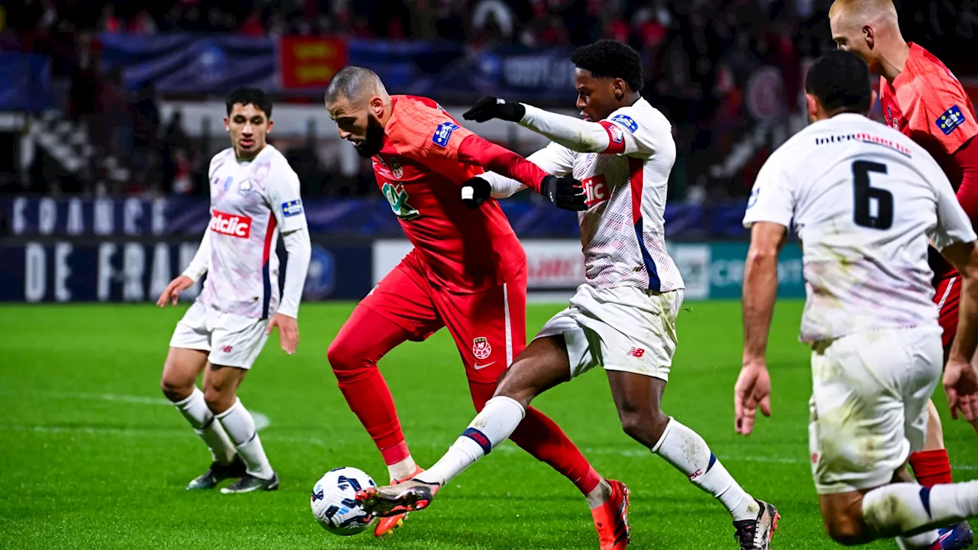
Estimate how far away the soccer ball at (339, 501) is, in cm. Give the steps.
Endpoints: (343, 466), (343, 535)
True size ≈ 30.0 cm
Size in the image = 535 − 466 = 69 px
Focal length ≈ 2390 px
Distance from the camera = focal length × true size / size in the image = 2390 × 30.0 / 69 = 1039.1 cm
